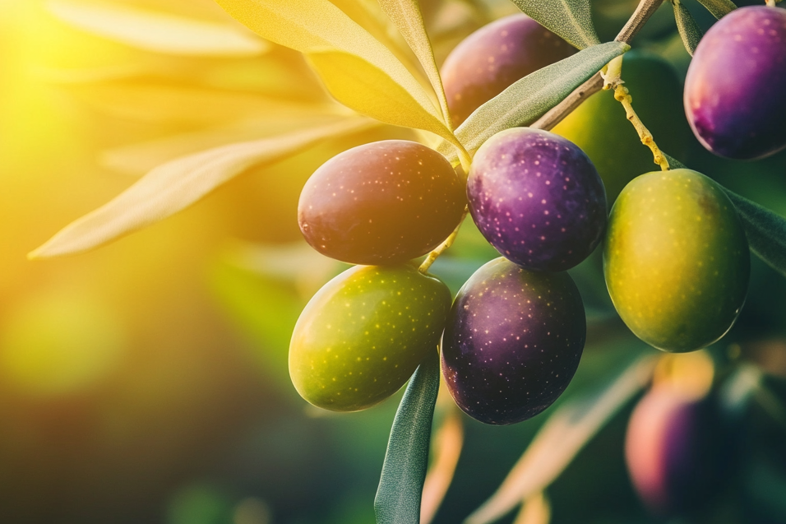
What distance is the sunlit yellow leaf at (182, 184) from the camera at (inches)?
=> 5in
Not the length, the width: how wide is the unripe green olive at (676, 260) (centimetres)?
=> 2cm
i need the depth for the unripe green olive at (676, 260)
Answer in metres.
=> 0.11m
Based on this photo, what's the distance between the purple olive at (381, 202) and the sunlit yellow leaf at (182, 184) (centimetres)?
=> 4cm
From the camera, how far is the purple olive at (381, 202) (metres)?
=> 0.11m
